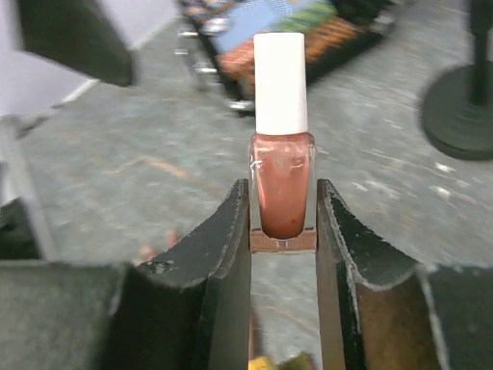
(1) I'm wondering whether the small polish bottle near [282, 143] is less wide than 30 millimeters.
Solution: yes
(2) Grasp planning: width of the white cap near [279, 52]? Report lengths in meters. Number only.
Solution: 0.015
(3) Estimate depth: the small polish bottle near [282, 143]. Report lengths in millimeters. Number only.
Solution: 120
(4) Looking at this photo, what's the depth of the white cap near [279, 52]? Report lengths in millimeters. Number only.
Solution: 123
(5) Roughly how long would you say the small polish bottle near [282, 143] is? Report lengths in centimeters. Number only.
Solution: 6.4
